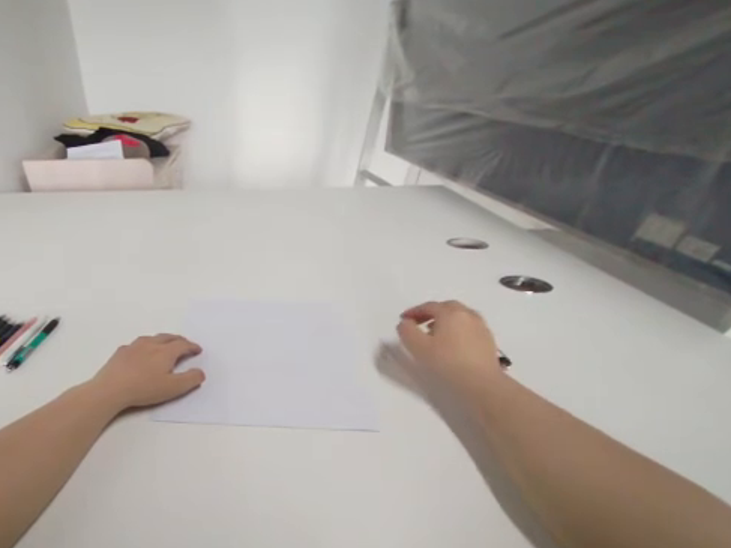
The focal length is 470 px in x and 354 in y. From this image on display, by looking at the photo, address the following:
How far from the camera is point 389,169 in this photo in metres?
2.298

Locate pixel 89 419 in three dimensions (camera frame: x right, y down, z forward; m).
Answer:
(-0.216, 0.153, 0.316)

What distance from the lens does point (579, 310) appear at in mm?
784

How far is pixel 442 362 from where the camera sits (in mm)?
464

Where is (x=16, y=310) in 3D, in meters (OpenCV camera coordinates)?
(-0.468, 0.052, 0.539)

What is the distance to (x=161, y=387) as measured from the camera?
39.7cm

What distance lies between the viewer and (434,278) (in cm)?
83.8

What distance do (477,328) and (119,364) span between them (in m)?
0.346

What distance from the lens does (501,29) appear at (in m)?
1.333

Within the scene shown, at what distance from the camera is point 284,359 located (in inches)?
20.11

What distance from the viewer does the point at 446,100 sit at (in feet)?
5.132

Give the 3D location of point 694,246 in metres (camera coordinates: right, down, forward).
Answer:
(0.474, -0.033, 0.973)

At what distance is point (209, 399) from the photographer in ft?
1.379
